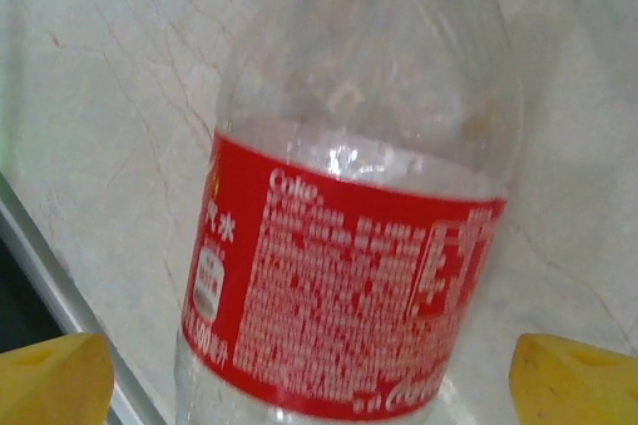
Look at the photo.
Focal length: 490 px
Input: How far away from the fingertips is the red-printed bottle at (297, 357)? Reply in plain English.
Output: Distance from the claw tips to the red-printed bottle at (297, 357) is estimated at 6 millimeters.
